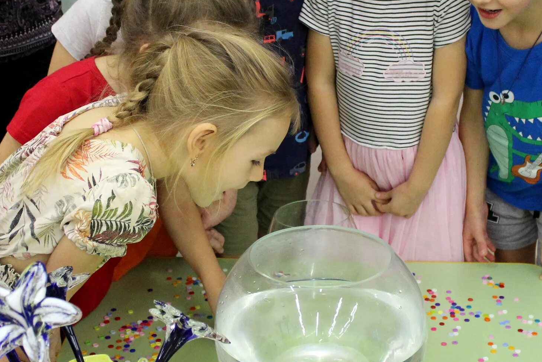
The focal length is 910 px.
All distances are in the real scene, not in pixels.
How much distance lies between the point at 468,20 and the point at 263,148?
0.61 metres

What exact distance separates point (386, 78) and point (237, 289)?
2.24 ft

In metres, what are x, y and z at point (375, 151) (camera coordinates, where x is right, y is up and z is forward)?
(0.19, 0.05, 1.68)

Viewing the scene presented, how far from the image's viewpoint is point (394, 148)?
1.66 meters

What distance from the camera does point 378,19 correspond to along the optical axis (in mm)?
1597

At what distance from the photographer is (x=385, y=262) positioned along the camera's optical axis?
41.5 inches

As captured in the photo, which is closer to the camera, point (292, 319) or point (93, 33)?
point (292, 319)

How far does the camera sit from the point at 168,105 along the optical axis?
3.61ft

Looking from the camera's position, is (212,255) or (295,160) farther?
(295,160)

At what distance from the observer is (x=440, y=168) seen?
1692 mm

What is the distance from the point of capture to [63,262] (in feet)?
3.60

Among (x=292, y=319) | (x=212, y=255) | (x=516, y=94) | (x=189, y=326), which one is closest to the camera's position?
(x=189, y=326)

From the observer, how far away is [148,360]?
94 cm

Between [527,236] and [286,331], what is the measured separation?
0.81 meters

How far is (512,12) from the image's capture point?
145 cm

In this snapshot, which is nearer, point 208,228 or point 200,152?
point 200,152

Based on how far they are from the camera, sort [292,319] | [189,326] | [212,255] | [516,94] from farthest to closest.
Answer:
[516,94], [212,255], [292,319], [189,326]

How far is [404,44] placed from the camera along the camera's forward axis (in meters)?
1.60

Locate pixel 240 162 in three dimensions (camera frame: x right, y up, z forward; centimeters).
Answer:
(-4, 2, 114)

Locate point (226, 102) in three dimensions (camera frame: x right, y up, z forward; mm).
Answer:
(-54, 95, 1098)

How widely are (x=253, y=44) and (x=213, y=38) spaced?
51mm

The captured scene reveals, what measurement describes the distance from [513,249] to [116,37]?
0.85 metres

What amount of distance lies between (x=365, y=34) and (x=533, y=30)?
0.29 m
